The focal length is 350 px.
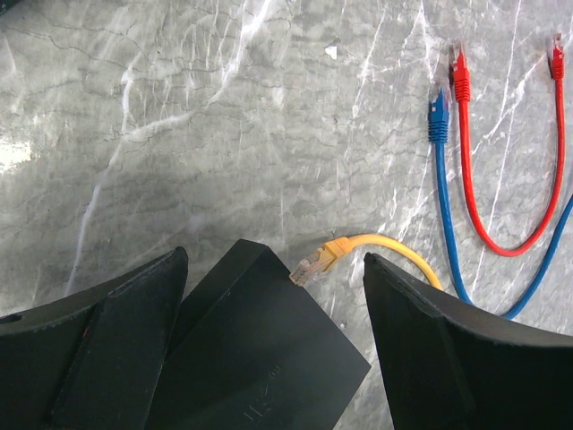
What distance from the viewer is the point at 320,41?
0.617 feet

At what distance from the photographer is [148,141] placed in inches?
5.61

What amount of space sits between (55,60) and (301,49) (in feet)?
0.367

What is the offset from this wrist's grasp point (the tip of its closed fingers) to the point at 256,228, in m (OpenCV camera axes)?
(-0.008, -0.012, 0.024)

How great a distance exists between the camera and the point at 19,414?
6.3 cm

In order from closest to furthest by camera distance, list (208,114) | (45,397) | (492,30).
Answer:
1. (45,397)
2. (208,114)
3. (492,30)

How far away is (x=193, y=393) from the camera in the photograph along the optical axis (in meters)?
0.132

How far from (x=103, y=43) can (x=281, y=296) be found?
0.401 ft

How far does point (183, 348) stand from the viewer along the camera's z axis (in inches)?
5.05

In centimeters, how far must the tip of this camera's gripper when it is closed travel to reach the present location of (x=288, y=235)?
3.7

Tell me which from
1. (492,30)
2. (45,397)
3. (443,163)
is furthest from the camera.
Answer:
(492,30)

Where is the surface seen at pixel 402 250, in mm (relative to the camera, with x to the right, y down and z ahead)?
(79, 22, 234)

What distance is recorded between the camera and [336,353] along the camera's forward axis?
6.83 inches

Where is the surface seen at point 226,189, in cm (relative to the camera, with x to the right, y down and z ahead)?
(-2.7, -1.3, 16.3)

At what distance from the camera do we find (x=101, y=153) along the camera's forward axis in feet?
0.438

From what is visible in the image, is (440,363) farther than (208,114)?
No

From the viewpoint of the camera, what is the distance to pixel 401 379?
10.1 cm

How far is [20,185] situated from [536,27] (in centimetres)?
42.9

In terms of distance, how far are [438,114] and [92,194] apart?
0.713 ft

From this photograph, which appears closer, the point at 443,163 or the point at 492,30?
the point at 443,163

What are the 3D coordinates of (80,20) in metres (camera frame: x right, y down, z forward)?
(-0.075, -0.072, 0.127)

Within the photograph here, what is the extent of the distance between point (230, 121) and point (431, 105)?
0.158 m

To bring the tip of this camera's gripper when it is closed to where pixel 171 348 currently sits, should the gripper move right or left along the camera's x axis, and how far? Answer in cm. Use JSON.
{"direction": "left", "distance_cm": 3.6}

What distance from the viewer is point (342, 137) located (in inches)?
7.93

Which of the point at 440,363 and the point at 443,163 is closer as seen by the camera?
the point at 440,363

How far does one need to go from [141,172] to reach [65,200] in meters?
0.029

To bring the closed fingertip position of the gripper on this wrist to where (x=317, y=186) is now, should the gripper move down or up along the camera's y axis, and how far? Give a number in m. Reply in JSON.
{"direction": "up", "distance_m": 0.034}
